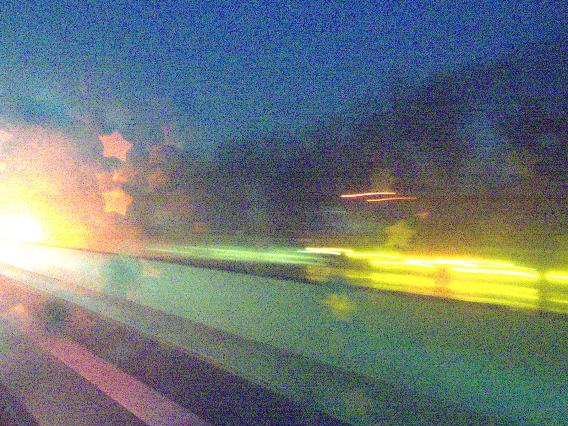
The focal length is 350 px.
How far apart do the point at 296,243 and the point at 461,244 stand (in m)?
26.4

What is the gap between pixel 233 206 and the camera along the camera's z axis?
56941mm

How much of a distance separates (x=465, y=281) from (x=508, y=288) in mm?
1396

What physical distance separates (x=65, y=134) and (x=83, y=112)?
22cm

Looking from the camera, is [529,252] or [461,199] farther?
[461,199]

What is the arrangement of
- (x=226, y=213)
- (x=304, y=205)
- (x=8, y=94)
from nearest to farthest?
(x=8, y=94), (x=304, y=205), (x=226, y=213)

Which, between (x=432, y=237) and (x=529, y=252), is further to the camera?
(x=432, y=237)

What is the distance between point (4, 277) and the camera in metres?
9.05

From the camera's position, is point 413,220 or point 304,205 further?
point 304,205

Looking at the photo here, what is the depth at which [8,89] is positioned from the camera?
4.06 feet

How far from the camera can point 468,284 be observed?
1313cm

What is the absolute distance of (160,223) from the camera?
63.8 m

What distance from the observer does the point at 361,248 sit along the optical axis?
1633 centimetres

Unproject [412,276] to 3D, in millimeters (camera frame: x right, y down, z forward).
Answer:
(5204, 2502, 14469)

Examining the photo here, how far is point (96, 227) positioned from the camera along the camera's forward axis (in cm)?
7857

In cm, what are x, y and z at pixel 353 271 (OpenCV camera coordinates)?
(317, 256, 1613)

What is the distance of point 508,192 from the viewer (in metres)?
12.6

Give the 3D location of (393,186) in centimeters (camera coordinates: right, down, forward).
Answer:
(474, -111, 1542)

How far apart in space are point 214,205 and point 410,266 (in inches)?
1924

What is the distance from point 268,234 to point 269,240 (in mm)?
5075

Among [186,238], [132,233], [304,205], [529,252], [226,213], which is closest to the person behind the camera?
[529,252]

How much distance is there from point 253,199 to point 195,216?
1193 centimetres

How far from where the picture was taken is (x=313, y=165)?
46.3 meters
